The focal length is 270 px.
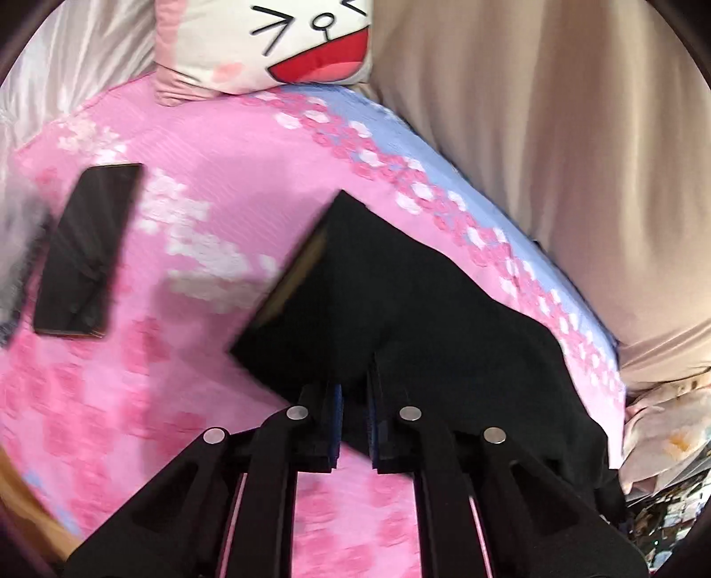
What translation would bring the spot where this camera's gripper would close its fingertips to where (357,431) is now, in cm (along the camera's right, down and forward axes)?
(0.2, 6.4, 4.3)

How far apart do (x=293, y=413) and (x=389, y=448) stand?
30 mm

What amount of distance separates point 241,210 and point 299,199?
6.1 centimetres

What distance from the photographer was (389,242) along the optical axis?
9.80 inches

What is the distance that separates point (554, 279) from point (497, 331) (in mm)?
355

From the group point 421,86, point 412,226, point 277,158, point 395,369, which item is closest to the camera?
point 395,369

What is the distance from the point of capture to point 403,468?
0.211ft

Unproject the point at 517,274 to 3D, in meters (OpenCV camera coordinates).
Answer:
(0.270, -0.026, 0.398)

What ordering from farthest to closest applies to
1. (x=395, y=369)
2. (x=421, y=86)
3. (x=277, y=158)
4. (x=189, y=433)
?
(x=421, y=86) > (x=277, y=158) > (x=395, y=369) > (x=189, y=433)

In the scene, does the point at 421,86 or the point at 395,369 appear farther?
the point at 421,86

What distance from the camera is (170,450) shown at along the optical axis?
0.392ft

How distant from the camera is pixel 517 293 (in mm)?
372

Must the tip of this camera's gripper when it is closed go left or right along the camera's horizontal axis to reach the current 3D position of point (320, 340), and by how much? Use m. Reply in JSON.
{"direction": "left", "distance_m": 0.022}

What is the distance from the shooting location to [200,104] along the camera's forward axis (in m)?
0.256

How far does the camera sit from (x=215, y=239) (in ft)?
0.654

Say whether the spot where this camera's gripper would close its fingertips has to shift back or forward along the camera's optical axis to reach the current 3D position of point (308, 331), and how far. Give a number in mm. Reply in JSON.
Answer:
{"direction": "forward", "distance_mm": 47}

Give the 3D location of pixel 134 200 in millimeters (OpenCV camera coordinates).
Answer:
(-191, -78, 172)

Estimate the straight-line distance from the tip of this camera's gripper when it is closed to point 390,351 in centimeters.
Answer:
7.7

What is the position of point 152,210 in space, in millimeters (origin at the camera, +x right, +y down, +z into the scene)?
(-171, -68, 179)

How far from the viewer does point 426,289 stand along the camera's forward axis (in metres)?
0.241

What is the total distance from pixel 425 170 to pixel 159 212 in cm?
37.9

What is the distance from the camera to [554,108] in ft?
0.817

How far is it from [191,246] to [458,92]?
1.413 feet

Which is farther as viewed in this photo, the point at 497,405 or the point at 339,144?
the point at 339,144

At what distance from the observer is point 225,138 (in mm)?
249

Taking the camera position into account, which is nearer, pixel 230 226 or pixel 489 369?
pixel 230 226

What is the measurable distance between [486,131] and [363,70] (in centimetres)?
23.7
